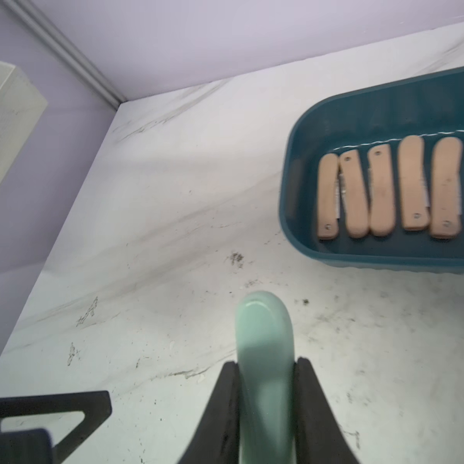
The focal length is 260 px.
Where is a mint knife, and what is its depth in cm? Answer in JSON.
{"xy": [261, 329], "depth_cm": 9.2}
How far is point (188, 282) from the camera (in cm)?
33.6
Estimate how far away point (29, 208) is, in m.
0.478
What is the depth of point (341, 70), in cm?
37.3
